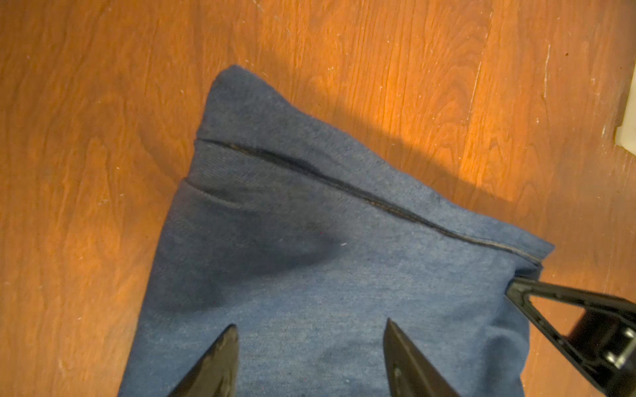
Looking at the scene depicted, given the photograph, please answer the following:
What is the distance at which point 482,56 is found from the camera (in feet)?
0.704

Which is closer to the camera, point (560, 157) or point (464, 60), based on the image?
point (464, 60)

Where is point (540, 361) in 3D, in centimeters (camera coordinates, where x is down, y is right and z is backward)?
(19.0, 29.7, -28.9)

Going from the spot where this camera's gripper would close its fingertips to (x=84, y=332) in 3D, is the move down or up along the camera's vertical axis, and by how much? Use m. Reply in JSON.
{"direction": "down", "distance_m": 0.019}

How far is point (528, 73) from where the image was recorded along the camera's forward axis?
238 mm

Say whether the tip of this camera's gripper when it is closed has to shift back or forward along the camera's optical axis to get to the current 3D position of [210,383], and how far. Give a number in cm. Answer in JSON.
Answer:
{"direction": "back", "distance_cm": 2.7}

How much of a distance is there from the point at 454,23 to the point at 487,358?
1.004ft

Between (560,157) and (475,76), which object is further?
(560,157)

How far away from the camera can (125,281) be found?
13.5cm

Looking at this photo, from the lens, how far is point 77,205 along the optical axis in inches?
4.92

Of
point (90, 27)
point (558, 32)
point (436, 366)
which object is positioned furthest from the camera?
point (558, 32)

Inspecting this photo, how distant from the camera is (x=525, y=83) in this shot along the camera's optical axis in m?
0.239

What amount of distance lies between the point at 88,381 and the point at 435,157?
29.5cm

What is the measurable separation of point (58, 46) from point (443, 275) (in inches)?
11.59

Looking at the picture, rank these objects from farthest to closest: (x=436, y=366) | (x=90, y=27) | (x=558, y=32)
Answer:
1. (x=558, y=32)
2. (x=436, y=366)
3. (x=90, y=27)

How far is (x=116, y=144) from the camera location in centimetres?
12.8

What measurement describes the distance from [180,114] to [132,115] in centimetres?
2.5

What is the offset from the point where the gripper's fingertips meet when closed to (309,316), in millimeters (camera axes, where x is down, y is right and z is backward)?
(16, -2, -50)

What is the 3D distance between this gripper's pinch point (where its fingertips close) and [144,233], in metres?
0.117

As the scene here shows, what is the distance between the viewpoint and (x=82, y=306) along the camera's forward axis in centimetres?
12.9

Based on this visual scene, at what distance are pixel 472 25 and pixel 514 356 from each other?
31.5 cm

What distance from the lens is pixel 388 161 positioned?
18.8cm

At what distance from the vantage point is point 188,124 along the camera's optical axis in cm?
13.9

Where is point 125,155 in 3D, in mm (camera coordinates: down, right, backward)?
(-28, -110, -130)

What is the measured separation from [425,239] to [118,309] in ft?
0.730

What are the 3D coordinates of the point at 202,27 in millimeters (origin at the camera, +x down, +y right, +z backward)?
(-102, -68, -137)
